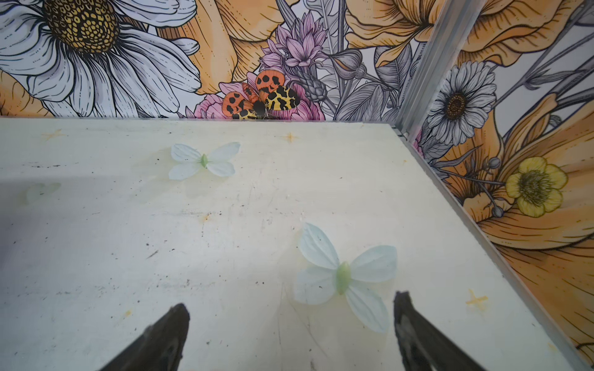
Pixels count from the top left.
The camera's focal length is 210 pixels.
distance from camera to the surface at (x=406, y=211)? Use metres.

0.256 metres

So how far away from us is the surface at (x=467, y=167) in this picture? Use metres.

0.319 metres

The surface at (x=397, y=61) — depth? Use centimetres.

37.5 centimetres

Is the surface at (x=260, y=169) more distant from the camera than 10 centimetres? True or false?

true

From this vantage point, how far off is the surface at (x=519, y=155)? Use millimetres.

251 millimetres

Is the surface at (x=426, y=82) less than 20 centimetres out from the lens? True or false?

false

